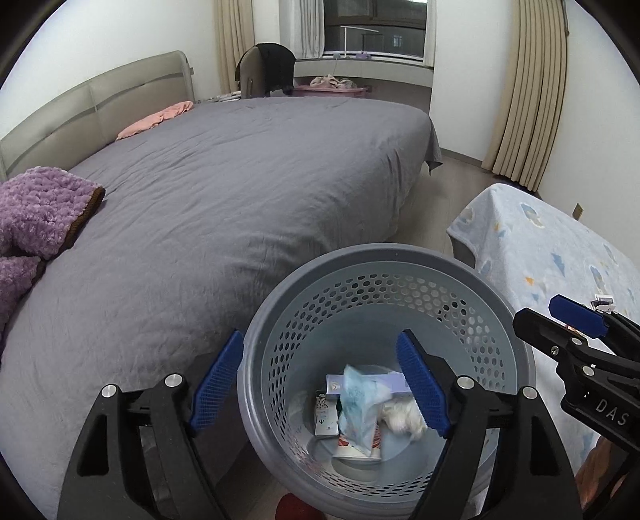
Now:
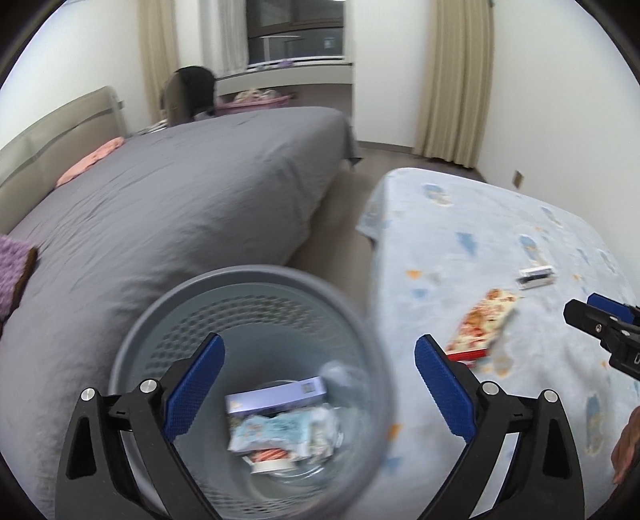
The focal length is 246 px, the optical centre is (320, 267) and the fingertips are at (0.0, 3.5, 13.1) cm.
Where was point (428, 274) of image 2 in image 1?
[538, 282]
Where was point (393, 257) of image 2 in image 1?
[514, 263]
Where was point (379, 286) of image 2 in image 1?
[507, 285]
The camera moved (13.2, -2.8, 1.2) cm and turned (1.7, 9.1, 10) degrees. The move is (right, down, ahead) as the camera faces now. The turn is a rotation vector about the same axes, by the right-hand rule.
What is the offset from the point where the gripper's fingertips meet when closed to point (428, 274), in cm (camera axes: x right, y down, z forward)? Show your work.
Same point in image 1: (538, 282)
Lens distortion: too large to triangulate
Estimated depth: about 27.3 cm
Right of the camera: about 12.8 cm
Down from the camera: about 0.7 cm
From the fingertips = (right, down, depth) - fingertips = (12.8, 0.7, 27.3) - (0.0, 3.5, 13.1) = (12.8, -2.8, 14.2) cm
Between the fingers? no
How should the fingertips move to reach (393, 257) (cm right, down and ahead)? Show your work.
Same point in image 1: (514, 263)
Lens distortion: too large to triangulate
Estimated depth: about 29.4 cm
Right of the camera: about 9.0 cm
Down from the camera: about -1.3 cm
From the fingertips = (right, down, depth) - fingertips = (9.0, -1.3, 29.4) - (0.0, 3.5, 13.1) = (9.0, -4.8, 16.3) cm
Between the fingers? no
